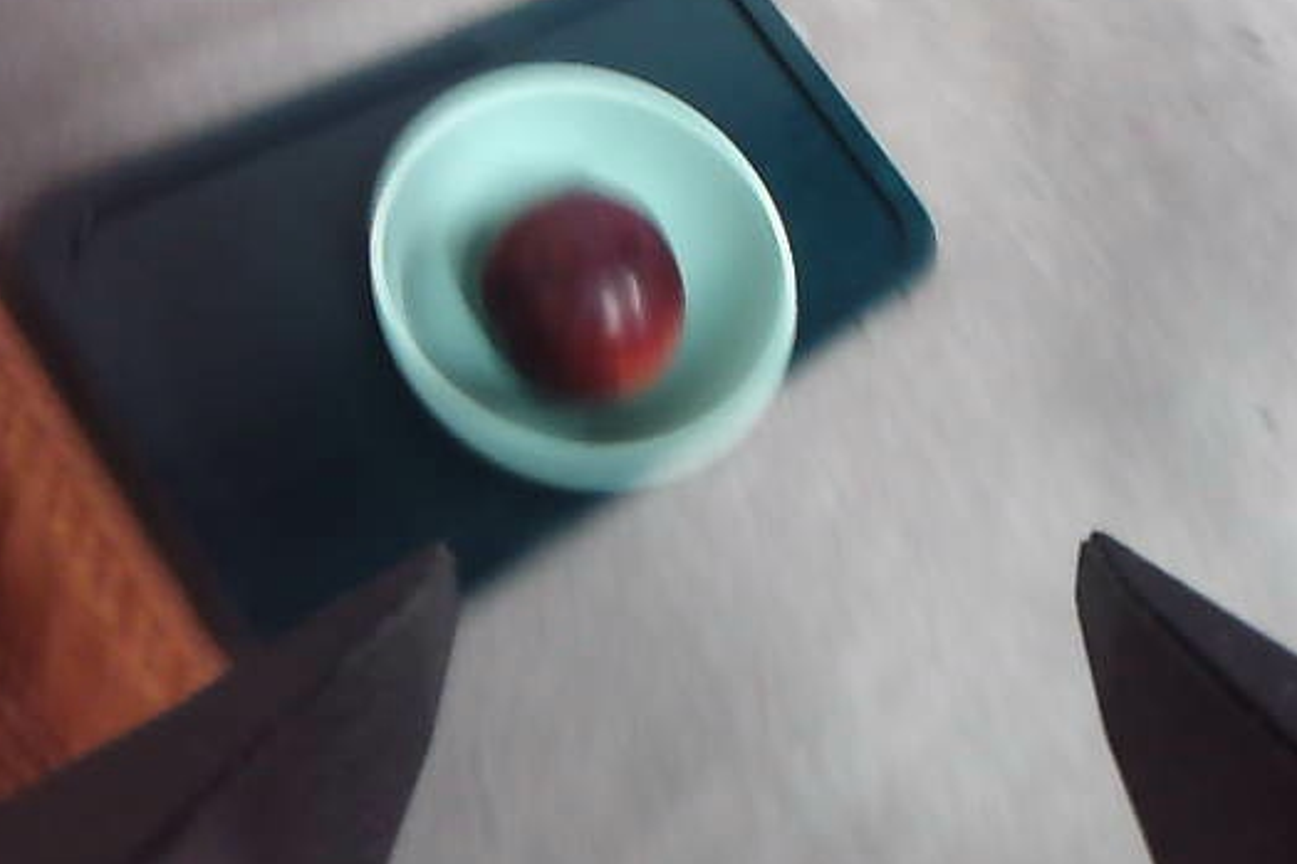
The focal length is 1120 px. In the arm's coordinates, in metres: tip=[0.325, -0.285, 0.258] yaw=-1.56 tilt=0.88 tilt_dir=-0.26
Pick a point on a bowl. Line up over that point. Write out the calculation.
Bowl: at (716, 179)
Going straight down, the gripper lands at: (522, 771)
Offset right in the picture ~ 0.038 m
Offset up in the picture ~ 0.171 m
Picture right, in the arm's axes = (cos(yaw), sin(yaw)) = (cos(-1.56), sin(-1.56)) = (0.011, -1.000)
Picture up, in the arm's axes = (-sin(yaw), cos(yaw)) = (1.000, 0.011)
Move = offset right * picture right + offset up * picture up = 0.038 * (0.011, -1.000) + 0.171 * (1.000, 0.011) = (0.171, -0.036) m
Goal = tip + move = (0.325, -0.285) + (0.171, -0.036) = (0.496, -0.321) m
Distance to move = sqrt(0.171**2 + (-0.036)**2) = 0.175 m
Lined up already (within 0.02 m)? 0.175 >= 0.02, so no
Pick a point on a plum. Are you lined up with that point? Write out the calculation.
Plum: at (582, 298)
Going straight down, the gripper lands at: (522, 771)
Offset right in the picture ~ -0.002 m
Offset up in the picture ~ 0.120 m
Picture right, in the arm's axes = (cos(yaw), sin(yaw)) = (cos(-1.56), sin(-1.56)) = (0.011, -1.000)
Picture up, in the arm's axes = (-sin(yaw), cos(yaw)) = (1.000, 0.011)
Move = offset right * picture right + offset up * picture up = -0.002 * (0.011, -1.000) + 0.120 * (1.000, 0.011) = (0.120, 0.003) m
Goal = tip + move = (0.325, -0.285) + (0.120, 0.003) = (0.445, -0.282) m
Distance to move = sqrt(0.120**2 + 0.003**2) = 0.120 m
Lined up (within 0.02 m)? 0.120 >= 0.02, so no
